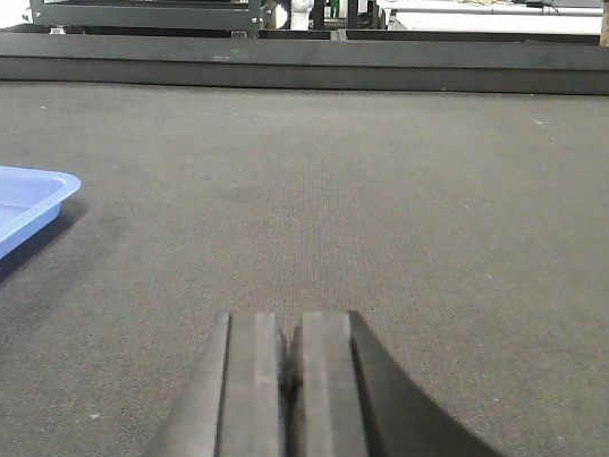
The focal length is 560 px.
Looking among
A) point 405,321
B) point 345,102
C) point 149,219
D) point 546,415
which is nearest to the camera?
point 546,415

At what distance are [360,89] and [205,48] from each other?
0.273 m

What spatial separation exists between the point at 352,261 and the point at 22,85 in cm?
80.9

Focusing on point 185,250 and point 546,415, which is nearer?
point 546,415

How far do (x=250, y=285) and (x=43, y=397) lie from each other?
153 millimetres

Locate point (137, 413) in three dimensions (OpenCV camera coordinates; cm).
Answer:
(-8.6, 9.5, 29.2)

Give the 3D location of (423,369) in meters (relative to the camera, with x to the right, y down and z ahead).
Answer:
(0.069, 0.082, 0.338)

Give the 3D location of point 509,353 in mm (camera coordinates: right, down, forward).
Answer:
(123, 75, 349)

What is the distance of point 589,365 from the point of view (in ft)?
1.120

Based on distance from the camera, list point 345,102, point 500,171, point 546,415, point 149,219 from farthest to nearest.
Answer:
point 345,102, point 500,171, point 149,219, point 546,415

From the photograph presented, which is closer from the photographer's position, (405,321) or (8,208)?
(405,321)

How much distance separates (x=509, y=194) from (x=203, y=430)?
1.783 feet

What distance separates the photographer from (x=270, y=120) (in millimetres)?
801

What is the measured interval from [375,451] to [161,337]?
29.3cm

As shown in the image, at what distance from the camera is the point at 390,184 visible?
58.8 cm

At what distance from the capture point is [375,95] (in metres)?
0.928

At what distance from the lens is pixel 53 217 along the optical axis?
0.476 meters

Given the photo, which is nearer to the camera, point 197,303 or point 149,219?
point 197,303

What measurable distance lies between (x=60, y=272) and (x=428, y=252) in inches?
11.22

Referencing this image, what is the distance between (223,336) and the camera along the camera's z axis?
0.338ft

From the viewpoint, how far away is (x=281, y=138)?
726mm

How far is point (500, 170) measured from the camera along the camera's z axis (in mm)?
633

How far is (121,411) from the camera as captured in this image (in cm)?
29.3
